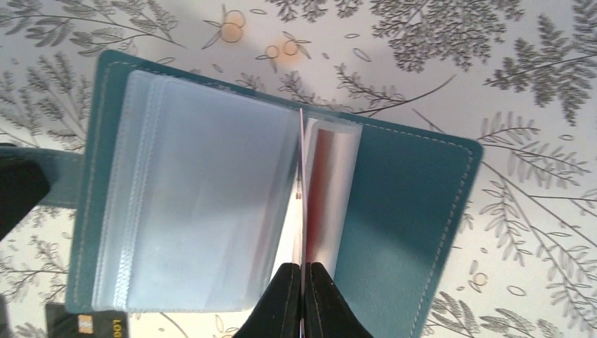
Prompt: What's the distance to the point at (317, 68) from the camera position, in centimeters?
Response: Approximately 14.0 centimeters

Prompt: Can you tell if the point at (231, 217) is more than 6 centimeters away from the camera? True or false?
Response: True

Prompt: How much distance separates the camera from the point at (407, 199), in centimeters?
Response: Approximately 10.8 centimeters

